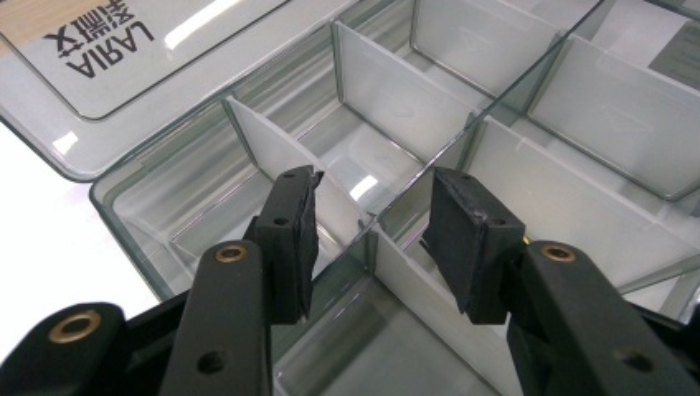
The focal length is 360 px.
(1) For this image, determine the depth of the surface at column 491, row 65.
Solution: The surface at column 491, row 65 sits about 0.151 meters away.
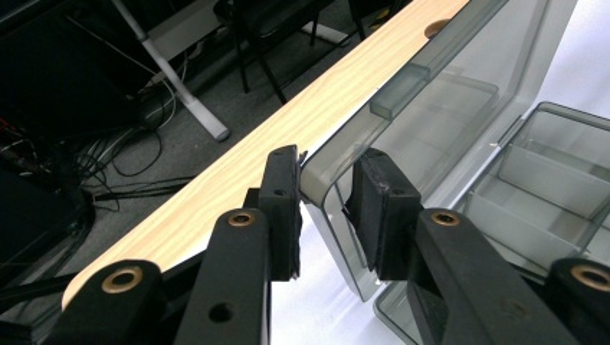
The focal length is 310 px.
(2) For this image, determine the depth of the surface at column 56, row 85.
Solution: The surface at column 56, row 85 sits about 1.264 meters away.
